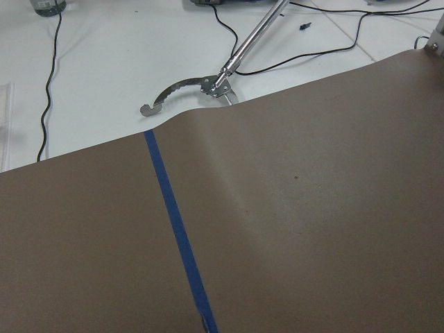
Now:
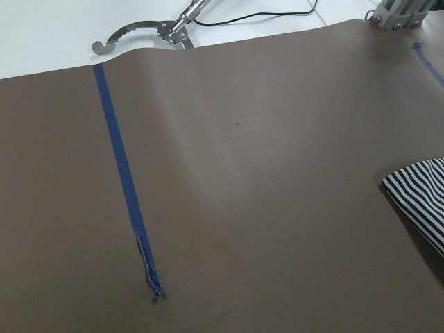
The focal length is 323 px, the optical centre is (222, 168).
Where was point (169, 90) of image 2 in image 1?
[221, 149]
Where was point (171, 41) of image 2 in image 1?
[215, 96]
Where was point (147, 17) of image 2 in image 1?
[190, 75]
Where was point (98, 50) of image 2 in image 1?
[146, 112]
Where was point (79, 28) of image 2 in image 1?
[127, 94]
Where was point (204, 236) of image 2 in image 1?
[276, 313]
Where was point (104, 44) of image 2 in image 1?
[151, 106]
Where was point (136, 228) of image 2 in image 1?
[200, 307]
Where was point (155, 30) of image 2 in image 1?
[199, 86]
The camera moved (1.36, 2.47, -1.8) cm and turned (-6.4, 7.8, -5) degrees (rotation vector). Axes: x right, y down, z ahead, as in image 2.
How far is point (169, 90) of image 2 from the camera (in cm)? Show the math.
Same point in image 1: (221, 149)
Lens distortion: small
Without the rotation = (221, 149) rotated by (6.4, -7.8, 5) degrees = (180, 110)
Disparity in y = 110 - 90 = 20 px
Pixels from centre = 110 - 168 = -58 px
Depth = (focal length × move down - pixels from centre × move ahead) / disparity = (323 × 2.47 - (-58) × (-1.8)) / 20 = (797.81 - 104.4) / 20 = 693.41 / 20 = 34.7 cm
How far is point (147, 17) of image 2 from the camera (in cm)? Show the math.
Same point in image 1: (190, 75)
Lens distortion: small
Without the rotation = (190, 75) rotated by (6.4, -7.8, 5) degrees = (153, 27)
Disparity in y = 27 - 17 = 10 px
Pixels from centre = 27 - 168 = -141 px
Depth = (focal length × move down - pixels from centre × move ahead) / disparity = (323 × 2.47 - (-141) × (-1.8)) / 10 = (797.81 - 253.8) / 10 = 544.01 / 10 = 54.4 cm
